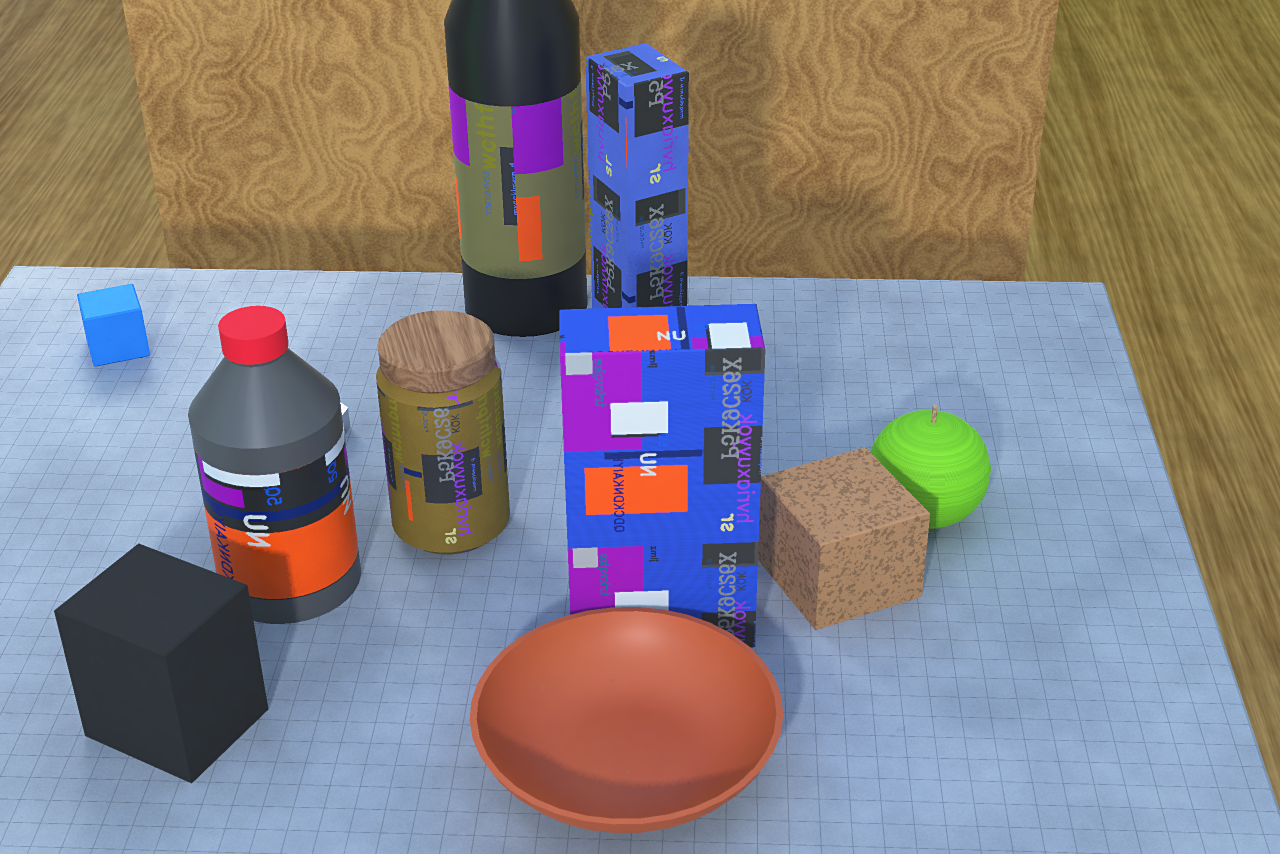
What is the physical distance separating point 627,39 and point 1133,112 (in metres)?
1.760

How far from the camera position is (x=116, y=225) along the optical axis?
8.702 ft

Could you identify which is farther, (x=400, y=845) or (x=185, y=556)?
(x=185, y=556)

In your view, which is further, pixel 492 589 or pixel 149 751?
pixel 492 589

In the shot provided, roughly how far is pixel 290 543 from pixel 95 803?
0.146 meters

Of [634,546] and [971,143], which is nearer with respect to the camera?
[634,546]

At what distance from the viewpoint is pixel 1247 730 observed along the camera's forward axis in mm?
805

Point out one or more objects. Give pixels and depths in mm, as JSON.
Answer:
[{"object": "box", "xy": [842, 537], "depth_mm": 838}, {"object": "bowl", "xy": [626, 718], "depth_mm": 810}]

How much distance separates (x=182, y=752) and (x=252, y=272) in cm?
45.5

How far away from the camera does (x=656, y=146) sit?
96.0cm

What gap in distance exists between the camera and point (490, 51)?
98.8cm

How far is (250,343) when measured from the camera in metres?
0.806

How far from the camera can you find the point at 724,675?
2.663ft

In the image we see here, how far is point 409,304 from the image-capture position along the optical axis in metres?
1.122

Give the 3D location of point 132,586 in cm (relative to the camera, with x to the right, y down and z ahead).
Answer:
(-21.9, 6.9, 77.8)

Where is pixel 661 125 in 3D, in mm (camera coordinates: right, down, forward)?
(11, -159, 955)

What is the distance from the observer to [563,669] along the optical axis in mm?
821

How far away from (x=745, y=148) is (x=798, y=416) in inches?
19.06
